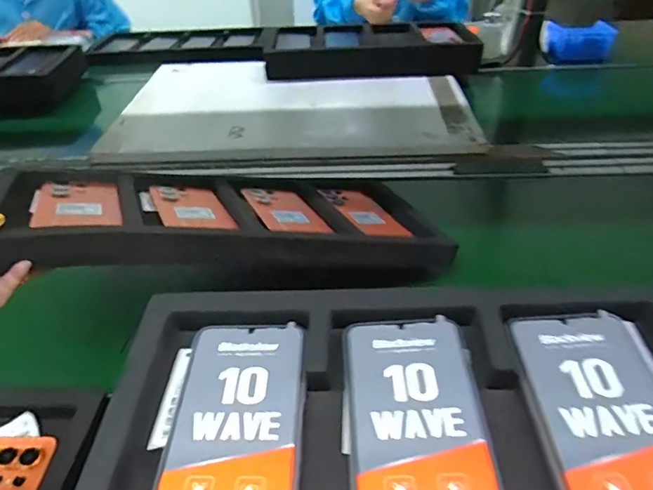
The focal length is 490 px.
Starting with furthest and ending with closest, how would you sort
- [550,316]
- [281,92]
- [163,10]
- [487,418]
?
1. [163,10]
2. [281,92]
3. [550,316]
4. [487,418]

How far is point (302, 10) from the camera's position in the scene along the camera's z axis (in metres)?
2.037

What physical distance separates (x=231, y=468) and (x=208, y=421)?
0.033m

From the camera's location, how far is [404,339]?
33.2cm

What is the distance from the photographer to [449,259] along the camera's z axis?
588 millimetres

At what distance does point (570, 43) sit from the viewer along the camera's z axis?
1.159m

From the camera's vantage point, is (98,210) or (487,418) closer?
(487,418)

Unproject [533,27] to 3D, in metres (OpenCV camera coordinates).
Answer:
(0.467, -0.490, 1.106)

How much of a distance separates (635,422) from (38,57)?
1.359 metres

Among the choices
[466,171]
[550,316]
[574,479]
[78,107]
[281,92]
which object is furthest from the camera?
[78,107]

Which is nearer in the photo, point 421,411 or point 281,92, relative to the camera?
point 421,411

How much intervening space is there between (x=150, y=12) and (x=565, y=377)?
102.73 inches

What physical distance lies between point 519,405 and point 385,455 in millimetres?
89

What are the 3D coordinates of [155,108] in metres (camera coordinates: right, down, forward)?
(-0.368, -0.294, 1.054)

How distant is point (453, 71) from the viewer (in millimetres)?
1090

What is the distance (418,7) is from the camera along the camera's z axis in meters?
1.416

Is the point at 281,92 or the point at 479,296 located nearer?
the point at 479,296

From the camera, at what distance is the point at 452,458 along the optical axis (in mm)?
274

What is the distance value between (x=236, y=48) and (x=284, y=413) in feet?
4.162

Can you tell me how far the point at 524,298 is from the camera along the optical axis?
343 millimetres

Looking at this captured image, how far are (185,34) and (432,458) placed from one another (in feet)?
4.732

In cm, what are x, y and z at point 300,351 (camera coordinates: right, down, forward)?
(-1.8, 7.2, 33.1)

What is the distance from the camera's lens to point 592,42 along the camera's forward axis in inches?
44.72
